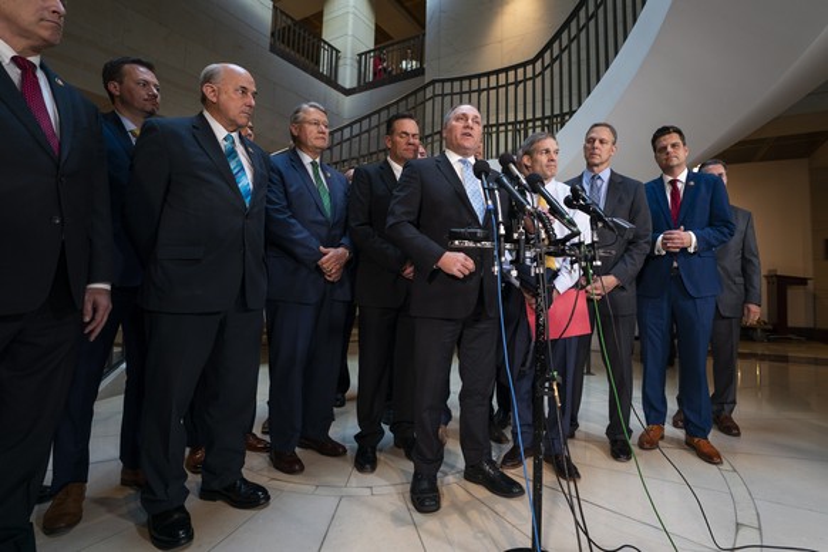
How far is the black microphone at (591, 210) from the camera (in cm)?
138.2
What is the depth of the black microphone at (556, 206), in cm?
128.6
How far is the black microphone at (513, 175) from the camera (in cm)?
135.9
